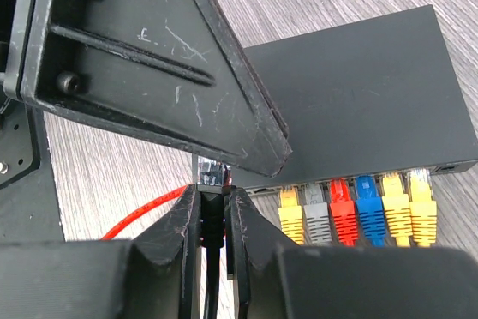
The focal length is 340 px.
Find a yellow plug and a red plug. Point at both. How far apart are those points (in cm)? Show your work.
Yellow plug: pixel (395, 199), depth: about 18.0 cm
Red plug: pixel (341, 205), depth: about 18.8 cm
Gap in the image plane: about 2.7 cm
Depth gap = 18.8 - 18.0 = 0.8 cm
Total distance = sqrt(gap in the image plane^2 + depth gap^2) = sqrt(2.7^2 + 0.8^2) = 2.8 cm
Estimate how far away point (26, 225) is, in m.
0.297
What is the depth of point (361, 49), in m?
0.204
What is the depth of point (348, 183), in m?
0.195
